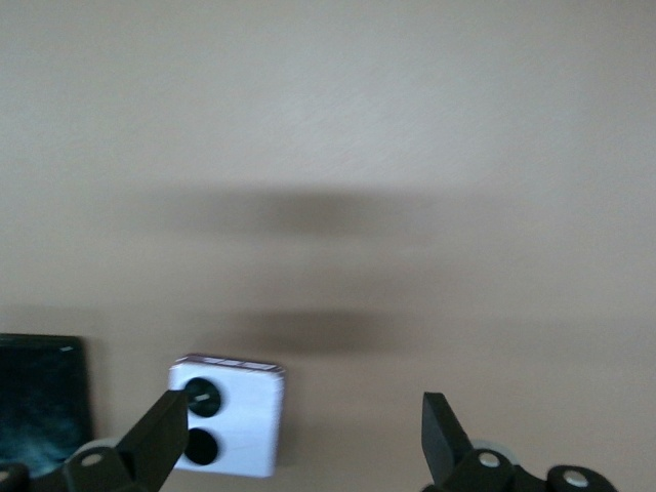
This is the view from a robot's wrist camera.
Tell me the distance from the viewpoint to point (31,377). 278 mm, roughly.
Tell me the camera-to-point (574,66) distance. It's about 242 mm away.
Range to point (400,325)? Depth: 278 mm.
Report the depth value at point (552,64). It's about 242 mm away.
